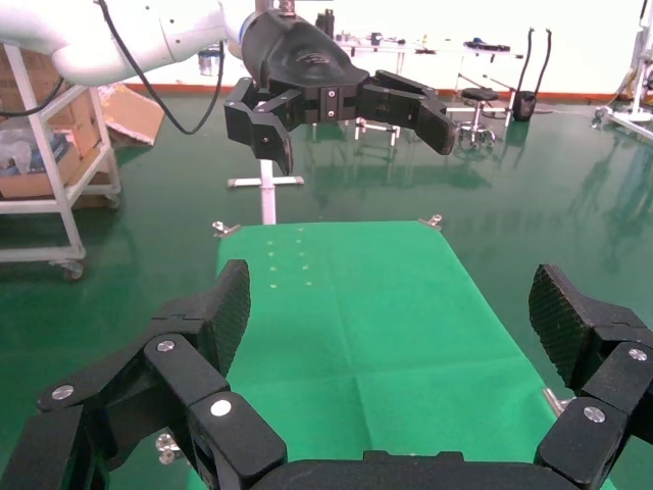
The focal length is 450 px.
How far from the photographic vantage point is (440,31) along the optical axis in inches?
130.30

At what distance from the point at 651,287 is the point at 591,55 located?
2758 millimetres

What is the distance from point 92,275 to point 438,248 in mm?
1181

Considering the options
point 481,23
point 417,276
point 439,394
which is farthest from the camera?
point 481,23

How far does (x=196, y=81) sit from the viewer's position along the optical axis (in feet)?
10.18

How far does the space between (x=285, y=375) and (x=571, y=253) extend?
4.867 ft

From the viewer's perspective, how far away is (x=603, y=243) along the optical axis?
72.27 inches

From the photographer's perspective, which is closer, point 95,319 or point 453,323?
point 453,323

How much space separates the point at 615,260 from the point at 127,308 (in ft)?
6.00

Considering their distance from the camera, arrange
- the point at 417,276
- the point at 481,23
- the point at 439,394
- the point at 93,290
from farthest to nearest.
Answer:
1. the point at 481,23
2. the point at 93,290
3. the point at 417,276
4. the point at 439,394

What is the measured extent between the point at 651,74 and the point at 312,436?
12.148 ft

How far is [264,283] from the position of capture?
103.2 cm

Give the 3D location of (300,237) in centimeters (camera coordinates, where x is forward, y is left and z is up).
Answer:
(119.0, 6.6, 2.0)

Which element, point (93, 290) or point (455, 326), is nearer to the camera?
point (455, 326)

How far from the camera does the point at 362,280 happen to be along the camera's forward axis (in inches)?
40.12

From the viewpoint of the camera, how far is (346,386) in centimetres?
76.5

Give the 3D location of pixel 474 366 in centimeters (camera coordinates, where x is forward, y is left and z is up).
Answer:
(78.4, -27.0, -22.2)

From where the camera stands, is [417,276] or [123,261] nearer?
[417,276]

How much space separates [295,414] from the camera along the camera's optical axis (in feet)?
2.38

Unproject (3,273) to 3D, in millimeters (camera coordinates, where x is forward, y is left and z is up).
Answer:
(1623, 1108, -97)

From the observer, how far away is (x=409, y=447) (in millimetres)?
659

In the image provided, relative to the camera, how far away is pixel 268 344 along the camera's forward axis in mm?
865

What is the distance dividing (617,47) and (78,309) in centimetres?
419.1
